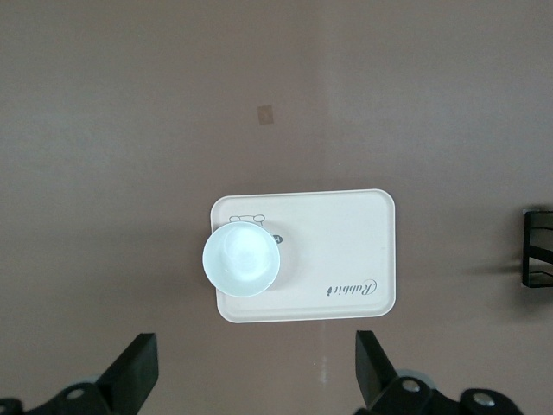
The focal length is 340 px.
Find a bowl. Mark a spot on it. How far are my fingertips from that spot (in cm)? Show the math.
Where the fingertips would meet: at (258, 337), depth: about 16.4 cm
Bowl: at (243, 259), depth: about 55.5 cm
Forward = object depth - fingertip depth = 55.5 - 16.4 = 39.1 cm
Right of the fingertips: about -4.9 cm
Down from the fingertips: about 1.8 cm
Distance = sqrt(forward^2 + right^2 + down^2) = sqrt(39.1^2 + (-4.9)^2 + 1.8^2) = 39.4 cm
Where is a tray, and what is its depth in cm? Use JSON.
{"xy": [346, 259], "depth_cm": 56.9}
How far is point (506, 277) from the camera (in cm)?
57.3
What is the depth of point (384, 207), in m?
0.558
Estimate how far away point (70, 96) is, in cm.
54.3
